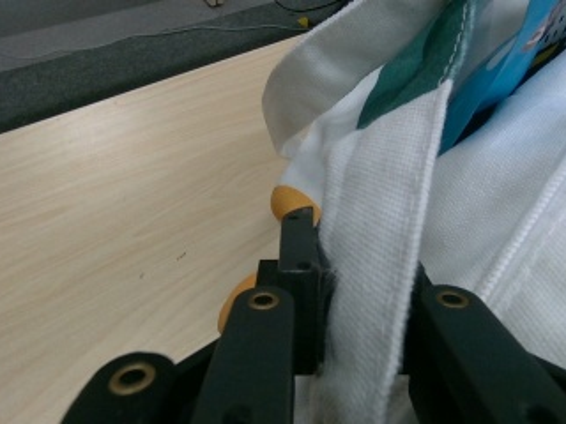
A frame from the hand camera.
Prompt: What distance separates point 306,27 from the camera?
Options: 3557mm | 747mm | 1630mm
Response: 1630mm

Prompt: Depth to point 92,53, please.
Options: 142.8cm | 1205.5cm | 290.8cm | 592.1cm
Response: 142.8cm

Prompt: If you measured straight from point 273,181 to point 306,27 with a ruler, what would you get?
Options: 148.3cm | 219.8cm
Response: 148.3cm

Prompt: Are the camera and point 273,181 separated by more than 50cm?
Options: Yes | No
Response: No

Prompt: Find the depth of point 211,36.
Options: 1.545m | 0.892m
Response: 1.545m

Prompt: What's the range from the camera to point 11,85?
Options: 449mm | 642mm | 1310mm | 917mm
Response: 1310mm

